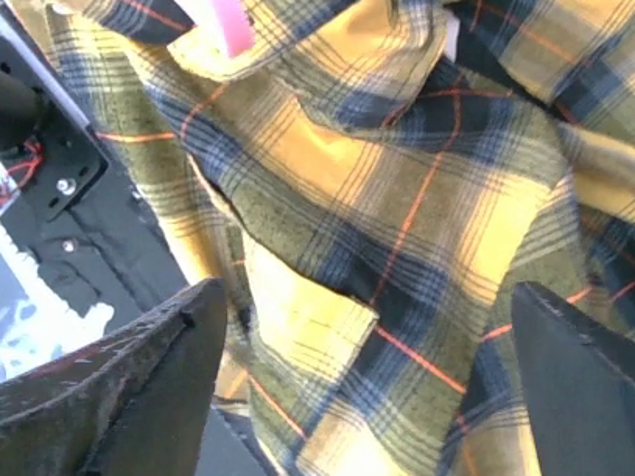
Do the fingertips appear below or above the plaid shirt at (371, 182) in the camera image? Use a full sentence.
In the camera image, the fingertips are below the plaid shirt at (371, 182).
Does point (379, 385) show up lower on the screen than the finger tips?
Yes.
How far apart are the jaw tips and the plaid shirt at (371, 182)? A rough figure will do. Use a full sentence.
The straight-line distance between the gripper tips and the plaid shirt at (371, 182) is 13 cm.
